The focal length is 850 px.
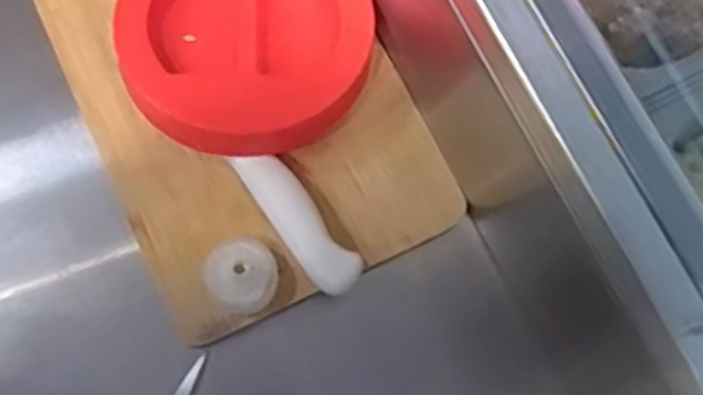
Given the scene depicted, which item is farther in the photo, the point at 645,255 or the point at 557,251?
the point at 557,251

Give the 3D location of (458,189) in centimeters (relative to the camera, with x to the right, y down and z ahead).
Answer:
(6.8, -0.6, 55.0)

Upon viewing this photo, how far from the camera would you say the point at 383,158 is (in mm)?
548

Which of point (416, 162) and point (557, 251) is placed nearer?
point (416, 162)

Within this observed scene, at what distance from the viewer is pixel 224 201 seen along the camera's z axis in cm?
53.5

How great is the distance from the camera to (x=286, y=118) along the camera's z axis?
50.5cm

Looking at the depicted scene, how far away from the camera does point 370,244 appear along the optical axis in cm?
54.1

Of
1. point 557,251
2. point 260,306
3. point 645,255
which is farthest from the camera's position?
point 557,251

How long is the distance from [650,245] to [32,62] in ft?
1.59

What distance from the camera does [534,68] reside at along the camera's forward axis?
1.340 ft

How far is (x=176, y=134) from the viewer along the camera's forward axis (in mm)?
509

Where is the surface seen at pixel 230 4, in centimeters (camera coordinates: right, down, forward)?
(-7.8, -12.5, 53.8)

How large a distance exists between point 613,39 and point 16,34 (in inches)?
17.23

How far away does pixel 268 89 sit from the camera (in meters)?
0.51

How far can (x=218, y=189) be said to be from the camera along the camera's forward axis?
535 millimetres

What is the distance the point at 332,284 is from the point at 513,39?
0.606ft

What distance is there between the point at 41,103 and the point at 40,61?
0.04 m

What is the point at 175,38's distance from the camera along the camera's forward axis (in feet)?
1.69

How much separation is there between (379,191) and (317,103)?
75 millimetres

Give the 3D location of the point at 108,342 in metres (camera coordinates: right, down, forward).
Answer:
(-0.150, 0.089, 0.515)

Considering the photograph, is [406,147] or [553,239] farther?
[553,239]

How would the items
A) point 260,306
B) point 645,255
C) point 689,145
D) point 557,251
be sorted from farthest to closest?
point 557,251 → point 260,306 → point 689,145 → point 645,255

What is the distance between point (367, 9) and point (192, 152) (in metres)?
0.14
